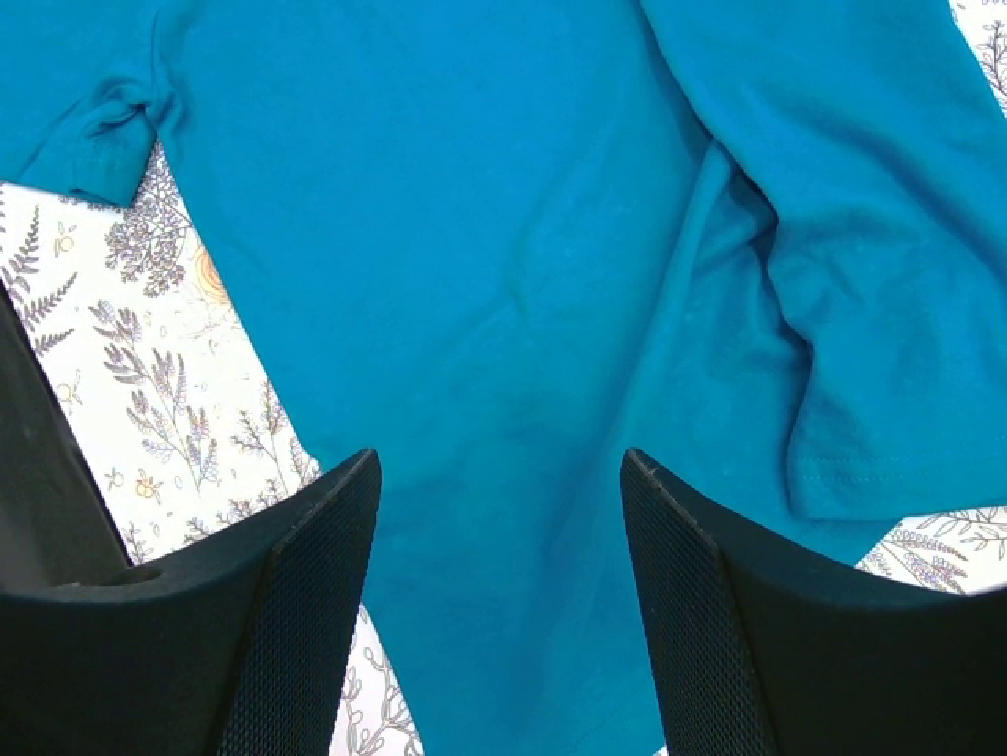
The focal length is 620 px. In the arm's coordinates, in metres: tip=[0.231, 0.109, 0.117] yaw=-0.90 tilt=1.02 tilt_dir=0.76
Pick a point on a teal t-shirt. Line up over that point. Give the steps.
Teal t-shirt: at (526, 240)
Going straight down, the gripper lands at: (537, 467)
Error right in the picture: about -0.004 m
Error up in the picture: about 0.094 m
Picture right, in the arm's axes = (cos(yaw), sin(yaw)) = (cos(-0.90), sin(-0.90)) = (0.622, -0.783)
Picture up, in the arm's axes = (-sin(yaw), cos(yaw)) = (0.783, 0.622)
Move = error right * picture right + error up * picture up = -0.004 * (0.622, -0.783) + 0.094 * (0.783, 0.622) = (0.071, 0.062) m
Goal = tip + move = (0.231, 0.109) + (0.071, 0.062) = (0.302, 0.171) m
Distance to move = sqrt(0.071^2 + 0.062^2) = 0.094 m
Already lined up (within 0.02 m)? 0.094 >= 0.02, so no
